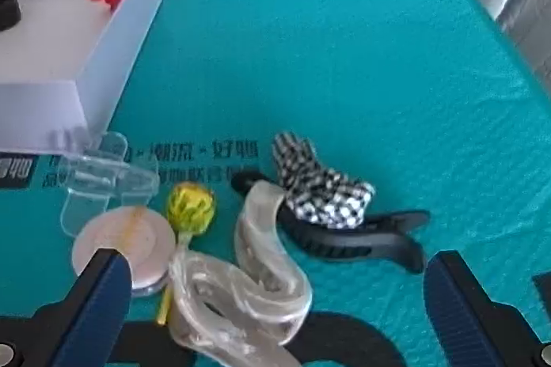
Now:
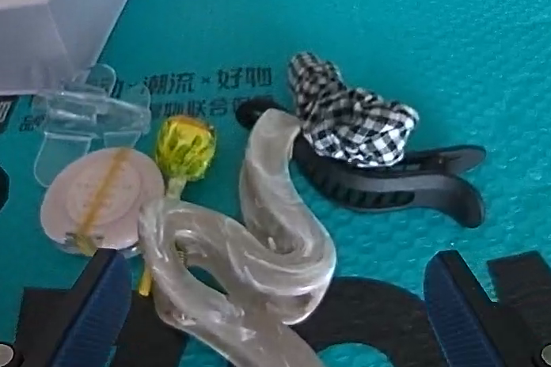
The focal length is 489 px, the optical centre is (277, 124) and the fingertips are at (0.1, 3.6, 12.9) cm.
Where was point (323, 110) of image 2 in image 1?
[302, 184]
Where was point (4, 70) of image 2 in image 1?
[27, 132]
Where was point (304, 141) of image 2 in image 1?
[287, 207]
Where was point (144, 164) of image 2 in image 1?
[157, 220]
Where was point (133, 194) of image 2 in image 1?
[150, 245]
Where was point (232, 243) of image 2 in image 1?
[235, 283]
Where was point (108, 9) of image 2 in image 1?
[115, 81]
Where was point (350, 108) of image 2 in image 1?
[323, 185]
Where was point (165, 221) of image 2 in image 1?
[187, 267]
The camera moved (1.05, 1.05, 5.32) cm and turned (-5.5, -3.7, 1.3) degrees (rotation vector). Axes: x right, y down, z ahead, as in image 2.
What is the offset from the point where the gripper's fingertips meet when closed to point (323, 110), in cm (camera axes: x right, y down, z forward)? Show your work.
In image 1: (302, 184)
Lens distortion: small
With the camera's turn undone = (302, 184) rotated by (5.5, 3.7, -1.3) degrees = (334, 136)
Disparity in y = 136 - 110 = 26 px
Pixels from centre = 136 - 124 = 12 px
Depth = (focal length · move down - pixels from centre · move ahead) / disparity = (489 · 1.05 - 12 · 5.32) / 26 = (513.45 - 63.84) / 26 = 449.61 / 26 = 17.3 cm
Right of the camera = (x - centre x) · depth / focal length = (323 - 277) · 17.3 / 489 = 1.6 cm
Down from the camera = (y - centre y) · depth / focal length = (110 - 124) · 17.3 / 489 = -0.5 cm
Offset = (right, down, depth) - fingertips = (1.6, -0.5, 17.3) - (0.1, 3.6, 12.9) = (1.5, -4.1, 4.4) cm
Between the fingers? no
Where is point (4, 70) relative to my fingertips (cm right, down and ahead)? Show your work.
In image 1: (27, 132)
Lens distortion: too large to triangulate
Depth by eye ≈ 24.0 cm
Right of the camera ≈ -15.2 cm
Down from the camera ≈ -3.0 cm
Offset = (right, down, depth) - fingertips = (-15.2, -3.0, 24.0) - (0.1, 3.6, 12.9) = (-15.3, -6.6, 11.1) cm
Between the fingers? no
